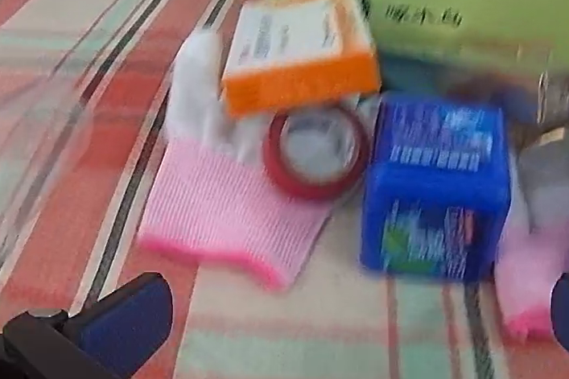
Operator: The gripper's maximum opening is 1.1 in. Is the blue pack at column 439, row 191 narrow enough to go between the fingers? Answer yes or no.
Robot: No.
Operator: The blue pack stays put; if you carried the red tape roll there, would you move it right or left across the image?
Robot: Right.
